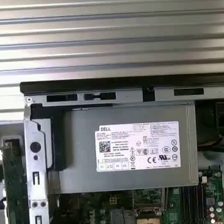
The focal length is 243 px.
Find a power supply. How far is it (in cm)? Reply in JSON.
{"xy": [130, 147], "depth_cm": 22.3}
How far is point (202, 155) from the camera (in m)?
0.378
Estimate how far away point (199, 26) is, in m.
0.370
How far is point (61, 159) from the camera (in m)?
0.214
